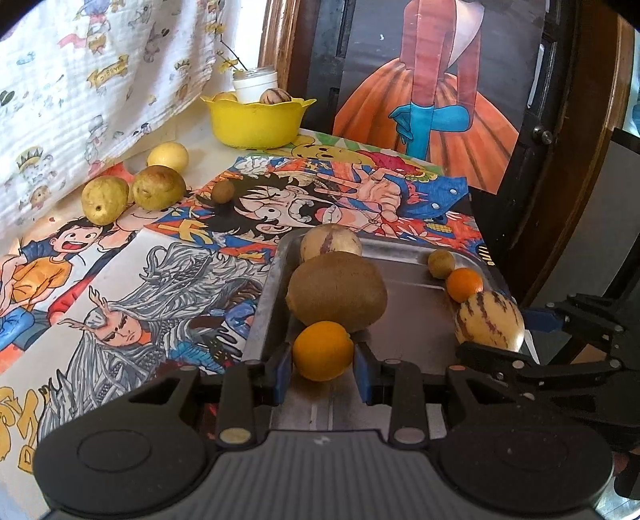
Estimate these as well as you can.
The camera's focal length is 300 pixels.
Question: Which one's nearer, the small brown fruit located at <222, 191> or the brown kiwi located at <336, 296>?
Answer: brown kiwi

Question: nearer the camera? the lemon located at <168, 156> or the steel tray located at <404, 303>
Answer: steel tray

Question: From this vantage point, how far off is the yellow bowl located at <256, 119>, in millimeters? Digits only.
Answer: 444

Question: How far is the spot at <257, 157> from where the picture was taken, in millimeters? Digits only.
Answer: 444

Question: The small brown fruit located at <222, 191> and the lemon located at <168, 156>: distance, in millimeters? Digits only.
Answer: 124

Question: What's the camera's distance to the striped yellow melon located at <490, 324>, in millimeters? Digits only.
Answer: 166

